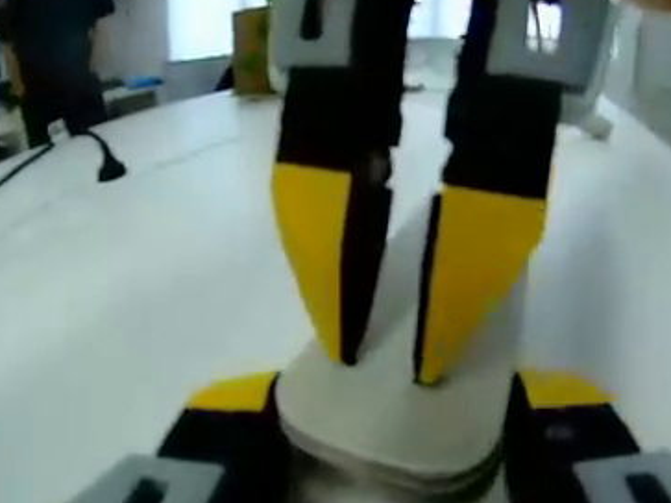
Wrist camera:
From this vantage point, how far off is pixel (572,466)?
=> 5.8 centimeters
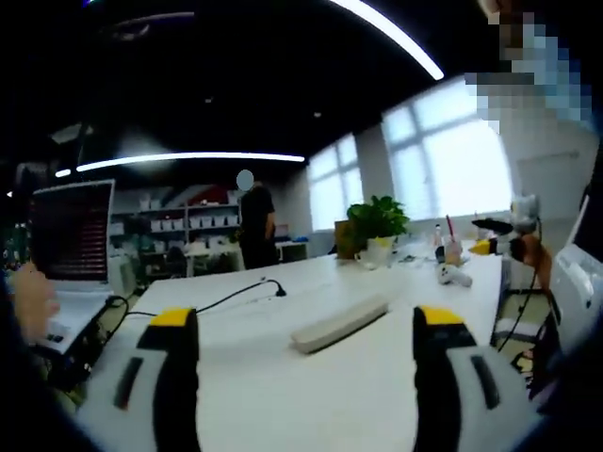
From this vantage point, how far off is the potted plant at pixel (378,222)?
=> 105.7 centimeters
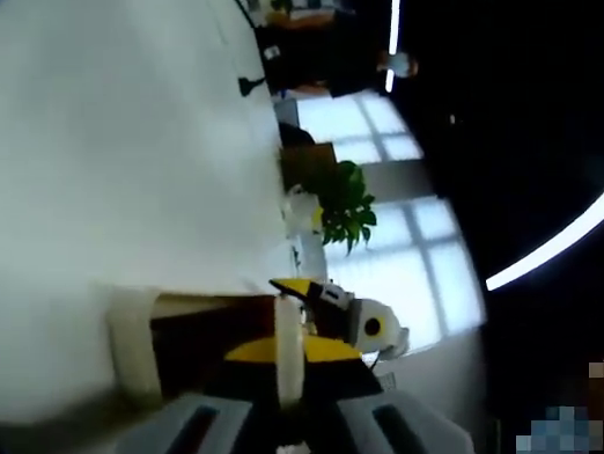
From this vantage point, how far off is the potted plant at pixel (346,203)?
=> 96.7 centimeters
